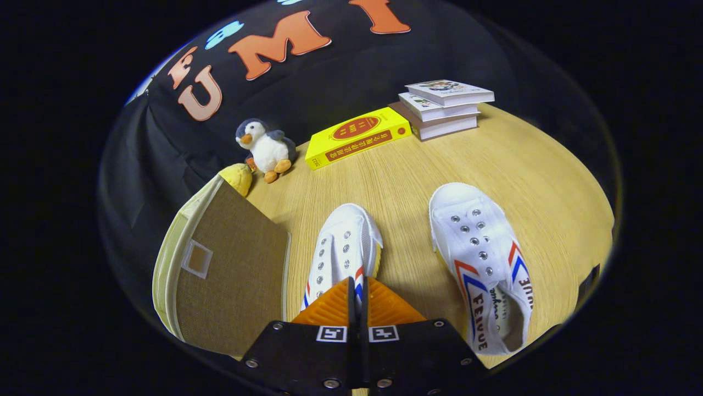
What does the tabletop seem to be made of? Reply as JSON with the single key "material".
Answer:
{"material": "wood"}
Going by depth from the camera, is the surface at x=444, y=100 the nearer one relative to the surface at x=391, y=335? Yes or no?
Answer:
no
checking depth order, the surface at x=240, y=142 or the storage box at x=230, y=269 nearer the camera?
Answer:
the storage box at x=230, y=269
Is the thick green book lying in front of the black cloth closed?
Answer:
The thick book lying there is yellow, not green, and it is closed.
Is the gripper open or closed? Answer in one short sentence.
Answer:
The gripper looks closed, with its two orange fingers almost touching.
Which has the lower depth value, the surface at x=322, y=109 or the surface at x=491, y=206?
Answer:
the surface at x=491, y=206
